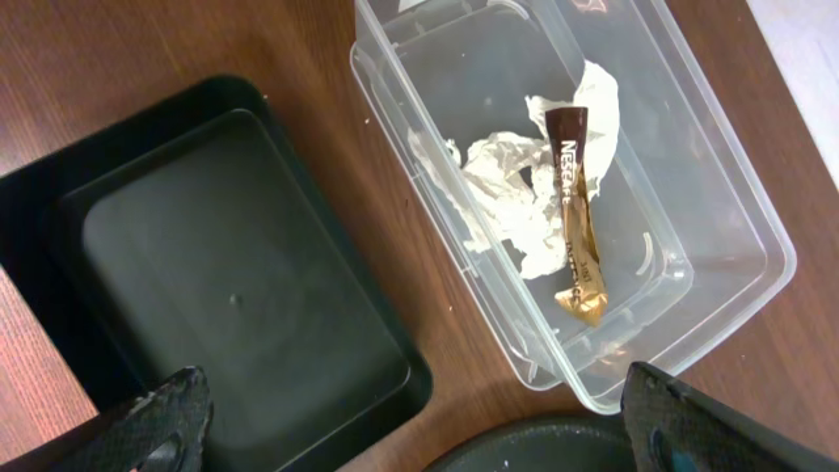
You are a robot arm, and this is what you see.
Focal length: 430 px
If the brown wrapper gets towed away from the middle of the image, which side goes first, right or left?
right
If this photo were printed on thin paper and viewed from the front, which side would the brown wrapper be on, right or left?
right
